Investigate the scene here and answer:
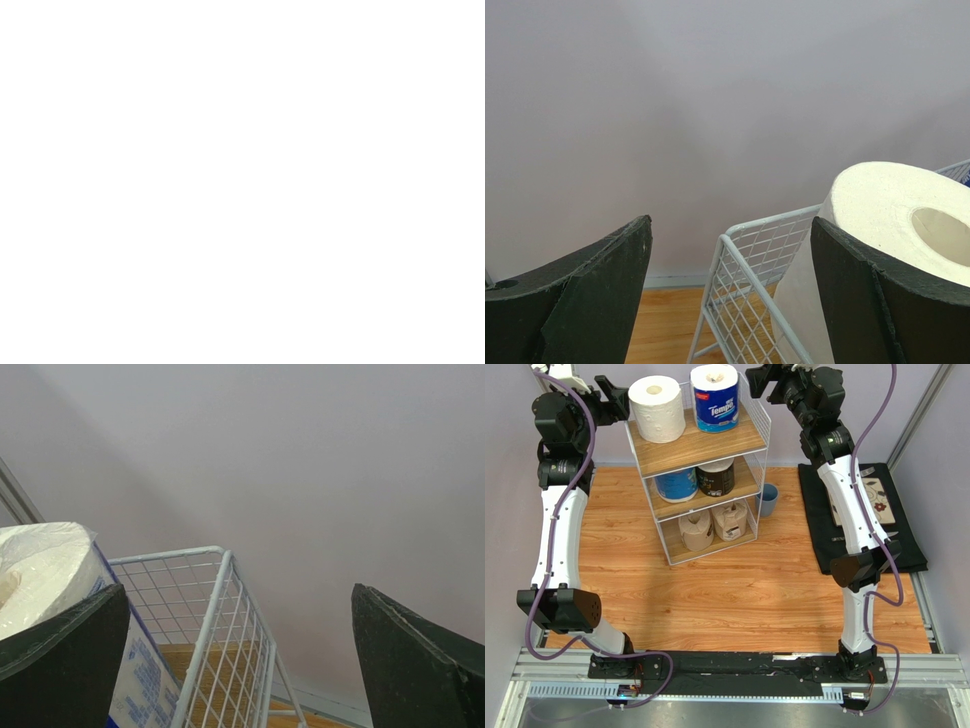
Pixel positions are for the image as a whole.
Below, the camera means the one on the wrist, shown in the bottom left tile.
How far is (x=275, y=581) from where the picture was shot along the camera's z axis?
0.54 m

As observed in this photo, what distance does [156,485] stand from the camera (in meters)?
0.53

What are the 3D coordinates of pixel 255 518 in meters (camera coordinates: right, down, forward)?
(0.015, -0.029, 0.484)

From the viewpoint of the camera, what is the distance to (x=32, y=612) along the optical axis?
0.15m

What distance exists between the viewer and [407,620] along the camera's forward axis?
10.6 centimetres

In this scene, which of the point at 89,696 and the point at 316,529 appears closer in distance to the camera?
the point at 89,696

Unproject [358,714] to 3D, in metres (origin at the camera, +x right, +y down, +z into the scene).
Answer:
(0.167, 0.243, 0.640)

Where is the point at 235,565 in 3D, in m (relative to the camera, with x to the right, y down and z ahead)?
(-0.004, 0.010, 0.226)

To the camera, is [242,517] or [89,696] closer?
[89,696]

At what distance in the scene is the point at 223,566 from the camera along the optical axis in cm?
21.2

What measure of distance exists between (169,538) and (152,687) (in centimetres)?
40.0

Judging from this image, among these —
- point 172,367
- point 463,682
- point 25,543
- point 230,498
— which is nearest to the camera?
point 463,682

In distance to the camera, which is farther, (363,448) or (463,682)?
(363,448)

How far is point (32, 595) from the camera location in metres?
0.16

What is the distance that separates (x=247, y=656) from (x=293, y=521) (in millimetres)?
228

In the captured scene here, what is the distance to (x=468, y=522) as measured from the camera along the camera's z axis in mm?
359

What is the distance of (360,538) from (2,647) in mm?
374

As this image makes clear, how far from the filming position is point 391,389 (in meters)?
0.32

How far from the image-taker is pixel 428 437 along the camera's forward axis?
12.97 inches

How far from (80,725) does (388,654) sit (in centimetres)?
7.7

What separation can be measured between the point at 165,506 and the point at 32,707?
18.86 inches

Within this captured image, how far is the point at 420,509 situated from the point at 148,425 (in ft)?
0.94

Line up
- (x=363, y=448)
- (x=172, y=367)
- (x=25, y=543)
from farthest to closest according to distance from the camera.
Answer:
(x=172, y=367), (x=363, y=448), (x=25, y=543)
